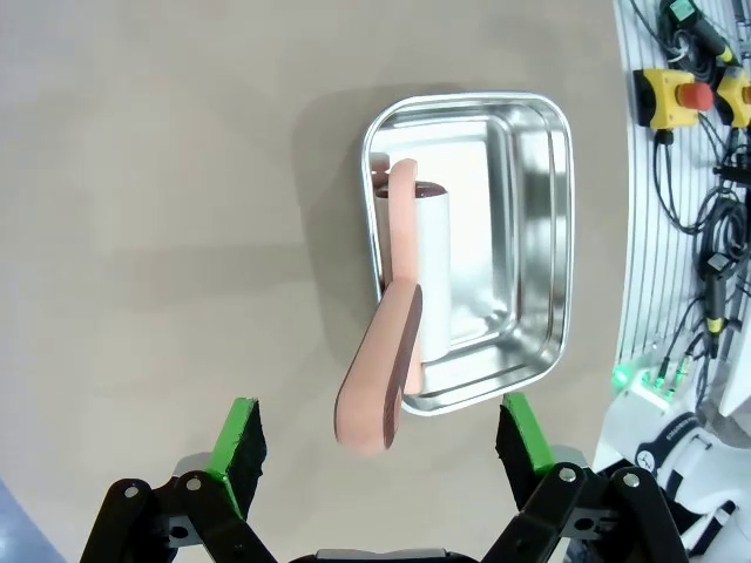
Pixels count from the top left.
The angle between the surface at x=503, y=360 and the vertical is 7°.
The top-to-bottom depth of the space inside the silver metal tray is 56 millimeters.
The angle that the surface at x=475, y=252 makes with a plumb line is 89°.
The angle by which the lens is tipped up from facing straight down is 24°.
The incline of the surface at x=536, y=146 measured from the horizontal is 87°.
